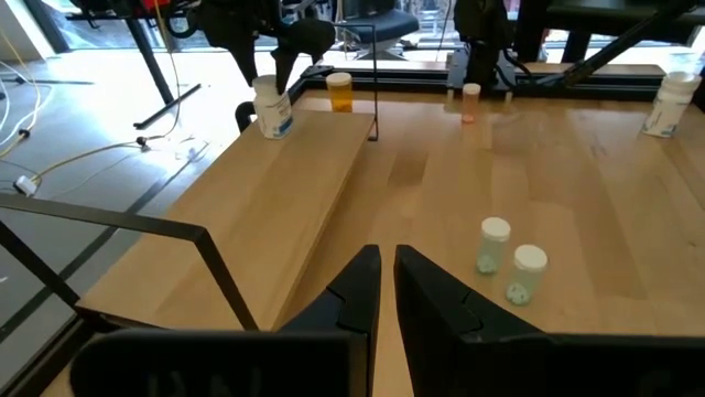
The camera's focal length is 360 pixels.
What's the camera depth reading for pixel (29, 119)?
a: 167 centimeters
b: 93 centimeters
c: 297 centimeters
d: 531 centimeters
c: 297 centimeters
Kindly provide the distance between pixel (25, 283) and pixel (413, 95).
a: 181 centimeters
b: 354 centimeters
a: 181 centimeters
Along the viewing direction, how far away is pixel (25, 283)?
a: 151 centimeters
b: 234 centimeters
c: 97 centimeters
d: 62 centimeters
a: 151 centimeters
